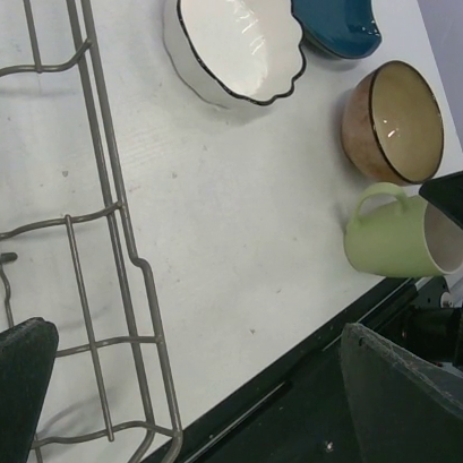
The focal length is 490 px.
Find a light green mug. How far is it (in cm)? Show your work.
Pixel: (406, 242)
Endpoints: (352, 216), (460, 265)
Apparent size = sqrt((460 - 352)**2 + (265 - 216)**2) = 119 px
Real size ~ 11.6 cm
Distance = focal length * real size / apparent size = 490 * 11.6 / 119 = 47.8 cm
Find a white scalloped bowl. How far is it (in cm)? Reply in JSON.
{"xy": [233, 39], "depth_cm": 45.4}
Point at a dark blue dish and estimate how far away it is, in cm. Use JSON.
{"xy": [336, 31], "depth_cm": 52.5}
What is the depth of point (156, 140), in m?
0.407
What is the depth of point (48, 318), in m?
0.344
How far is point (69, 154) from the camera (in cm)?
36.2
